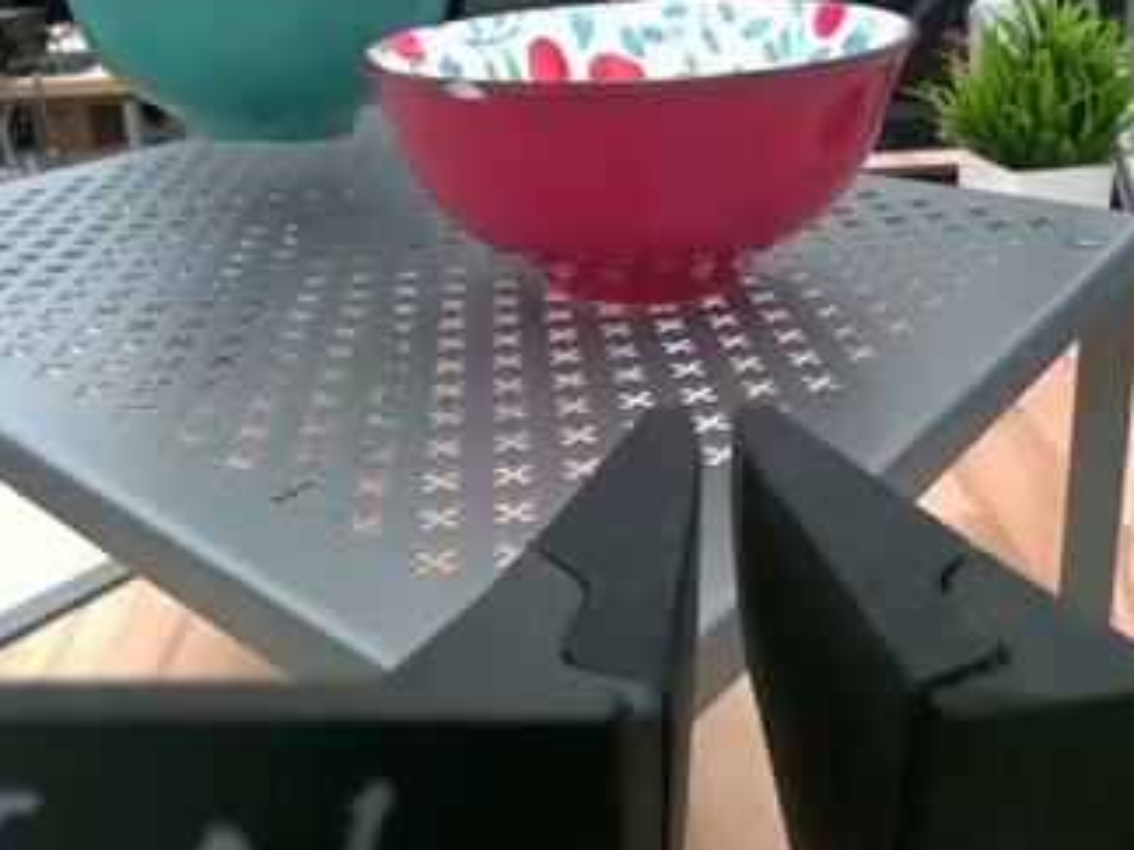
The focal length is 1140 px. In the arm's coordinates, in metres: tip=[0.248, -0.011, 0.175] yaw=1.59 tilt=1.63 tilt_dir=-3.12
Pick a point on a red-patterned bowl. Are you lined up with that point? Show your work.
Red-patterned bowl: pixel (642, 134)
Spot straight below the gripper: (721, 770)
Error right in the picture ≈ -0.005 m
Error up in the picture ≈ 0.083 m
Picture right, in the arm's axes = (cos(yaw), sin(yaw)) = (cos(1.59), sin(1.59)) = (-0.019, 1.000)
Picture up, in the arm's axes = (-sin(yaw), cos(yaw)) = (-1.000, -0.019)
Move = error right × picture right + error up × picture up = -0.005 × (-0.019, 1.000) + 0.083 × (-1.000, -0.019) = (-0.083, -0.007) m
Goal = tip + move = (0.248, -0.011) + (-0.083, -0.007) = (0.165, -0.018) m
Distance to move = √((-0.083)² + (-0.007)²) = 0.083 m
Lined up (within 0.02 m)? 0.083 ≥ 0.02, so no
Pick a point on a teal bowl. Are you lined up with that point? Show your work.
Teal bowl: pixel (229, 26)
Spot straight below the gripper: (721, 770)
Error right in the picture ≈ -0.110 m
Error up in the picture ≈ 0.199 m
Picture right, in the arm's axes = (cos(yaw), sin(yaw)) = (cos(1.59), sin(1.59)) = (-0.019, 1.000)
Picture up, in the arm's axes = (-sin(yaw), cos(yaw)) = (-1.000, -0.019)
Move = error right × picture right + error up × picture up = -0.110 × (-0.019, 1.000) + 0.199 × (-1.000, -0.019) = (-0.197, -0.114) m
Goal = tip + move = (0.248, -0.011) + (-0.197, -0.114) = (0.051, -0.125) m
Distance to move = √((-0.197)² + (-0.114)²) = 0.228 m
Lined up (within 0.02 m)? 0.228 ≥ 0.02, so no
